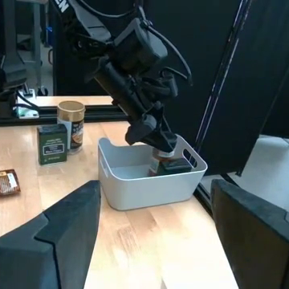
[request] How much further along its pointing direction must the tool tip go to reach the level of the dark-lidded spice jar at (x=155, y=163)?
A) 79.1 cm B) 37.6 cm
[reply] B
